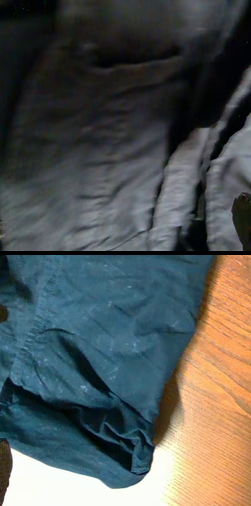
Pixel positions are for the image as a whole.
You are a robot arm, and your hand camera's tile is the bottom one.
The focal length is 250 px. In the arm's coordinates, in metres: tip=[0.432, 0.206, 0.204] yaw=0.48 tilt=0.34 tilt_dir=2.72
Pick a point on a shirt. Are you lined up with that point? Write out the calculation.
Shirt: at (96, 329)
Going straight down, the gripper lands at: (170, 369)
Error right in the image ≈ -0.089 m
Error up in the image ≈ 0.045 m
Image right, in the arm's axes = (cos(yaw), sin(yaw)) = (cos(0.48), sin(0.48)) = (0.887, 0.462)
Image up, in the arm's axes = (-sin(yaw), cos(yaw)) = (-0.462, 0.887)
Move = error right * image right + error up * image up = -0.089 * (0.887, 0.462) + 0.045 * (-0.462, 0.887) = (-0.100, -0.001) m
Goal = tip + move = (0.432, 0.206) + (-0.100, -0.001) = (0.332, 0.205) m
Length of the move = sqrt((-0.100)^2 + (-0.001)^2) = 0.100 m
Lined up (within 0.02 m)? 0.100 >= 0.02, so no
